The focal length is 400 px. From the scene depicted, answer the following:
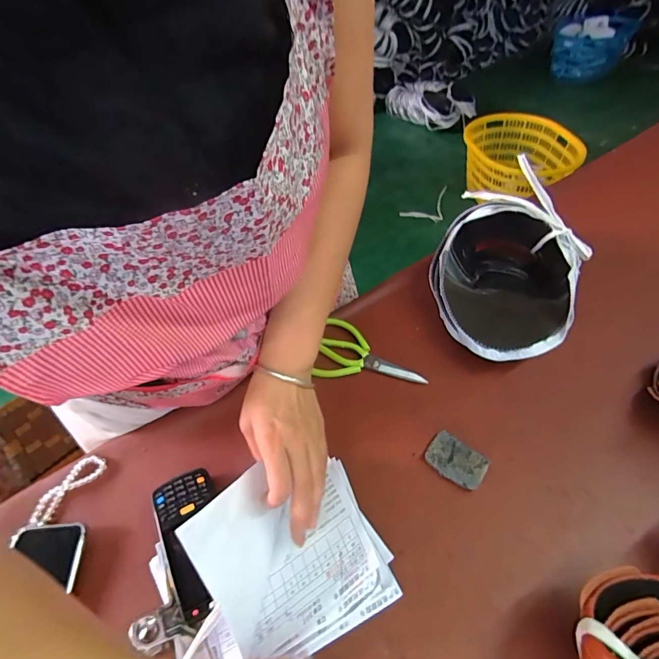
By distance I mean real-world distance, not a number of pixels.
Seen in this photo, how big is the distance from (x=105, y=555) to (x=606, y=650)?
46.8 centimetres

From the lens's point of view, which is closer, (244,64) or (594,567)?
(244,64)

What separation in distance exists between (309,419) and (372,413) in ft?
0.520

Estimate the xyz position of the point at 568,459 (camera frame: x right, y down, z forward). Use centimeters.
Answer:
(29.1, 15.9, 49.2)

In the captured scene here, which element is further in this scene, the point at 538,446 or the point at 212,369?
the point at 538,446

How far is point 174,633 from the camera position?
386 mm

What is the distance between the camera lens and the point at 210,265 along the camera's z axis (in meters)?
0.221

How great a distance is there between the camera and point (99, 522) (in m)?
0.465

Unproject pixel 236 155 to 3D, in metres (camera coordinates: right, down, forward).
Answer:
(-0.047, -0.089, 0.206)

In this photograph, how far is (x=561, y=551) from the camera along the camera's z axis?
422 mm

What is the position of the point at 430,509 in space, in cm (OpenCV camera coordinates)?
(11.5, 20.4, 45.8)

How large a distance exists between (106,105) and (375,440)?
1.469ft

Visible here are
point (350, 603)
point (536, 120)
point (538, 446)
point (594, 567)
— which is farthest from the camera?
point (536, 120)

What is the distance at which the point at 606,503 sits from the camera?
1.487ft

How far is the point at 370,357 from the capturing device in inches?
23.12

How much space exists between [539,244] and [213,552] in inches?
24.67

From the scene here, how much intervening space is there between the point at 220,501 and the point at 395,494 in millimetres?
206

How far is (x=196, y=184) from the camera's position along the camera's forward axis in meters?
0.194

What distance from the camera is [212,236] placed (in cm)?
19.4

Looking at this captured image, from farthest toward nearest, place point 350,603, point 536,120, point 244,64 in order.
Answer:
point 536,120
point 350,603
point 244,64

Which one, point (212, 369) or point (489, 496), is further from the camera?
point (489, 496)

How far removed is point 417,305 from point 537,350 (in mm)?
197

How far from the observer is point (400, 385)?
22.17 inches
